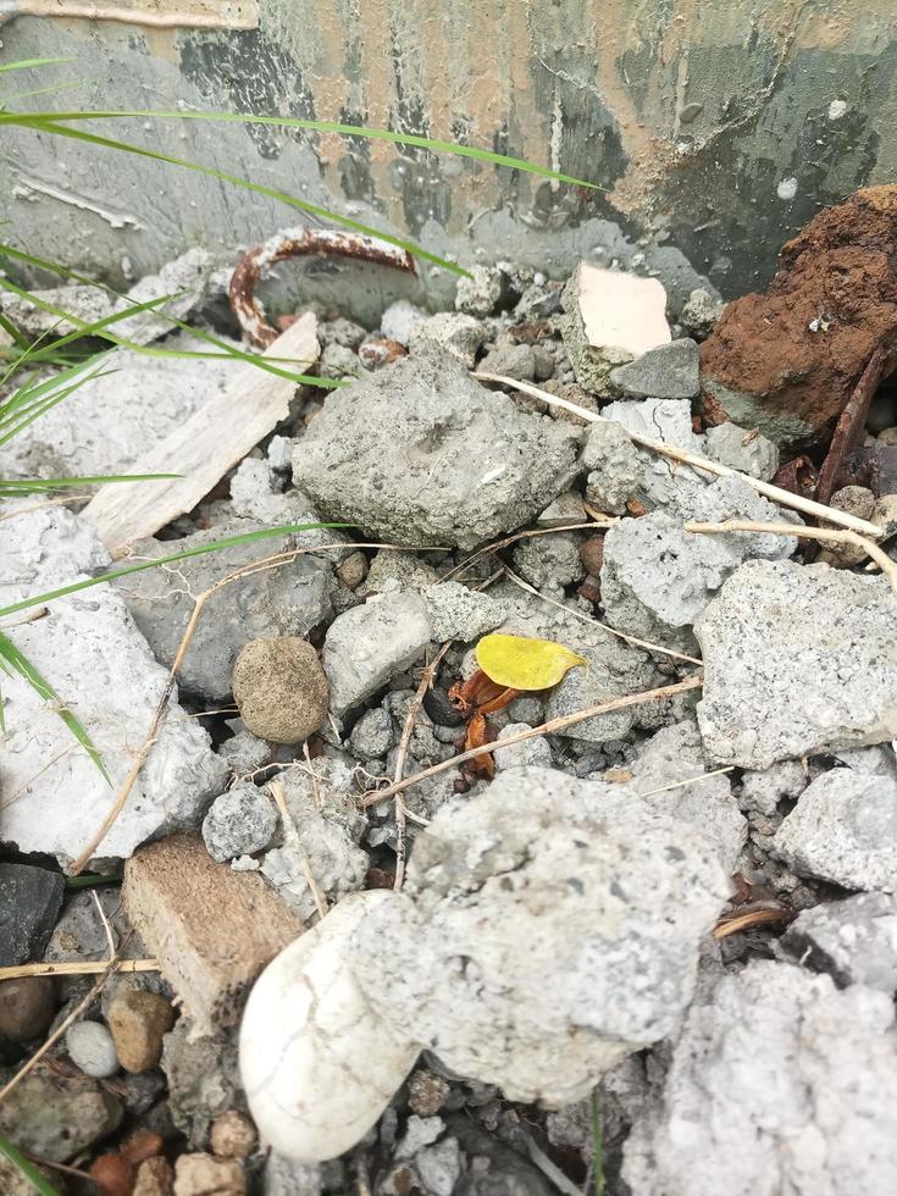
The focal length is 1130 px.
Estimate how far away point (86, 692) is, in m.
0.305
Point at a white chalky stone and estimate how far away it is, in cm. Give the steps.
Position in the image: (320, 1044)
Endpoints: (310, 1161), (339, 902)
Span in the image = √((339 − 310)² + (1161 − 902)²) = 261 px
Physical span ≈ 5.7 cm
Distance = focal length × physical span / span in the image = 1130 × 5.7 / 261 = 24.7 cm
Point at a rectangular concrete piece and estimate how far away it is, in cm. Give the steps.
Position in the image: (204, 924)
Endpoints: (150, 843), (245, 992)
Span in the image = √((245 − 150)² + (992 − 843)²) = 177 px
Physical span ≈ 4.3 cm
Distance = focal length × physical span / span in the image = 1130 × 4.3 / 177 = 27.5 cm
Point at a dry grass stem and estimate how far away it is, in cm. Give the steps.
Position in the image: (698, 460)
Endpoints: (475, 372), (878, 533)
Span in the image = √((878 − 475)² + (533 − 372)²) = 434 px
Physical span ≈ 12.6 cm
Distance = focal length × physical span / span in the image = 1130 × 12.6 / 434 = 32.8 cm
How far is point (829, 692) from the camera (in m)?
0.291
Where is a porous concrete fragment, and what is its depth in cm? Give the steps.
Position in the image: (566, 918)
Endpoints: (380, 1013), (713, 852)
Span in the image = √((713 − 380)² + (1013 − 852)²) = 370 px
Physical span ≈ 7.9 cm
Distance = focal length × physical span / span in the image = 1130 × 7.9 / 370 = 24.1 cm
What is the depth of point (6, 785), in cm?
29.7
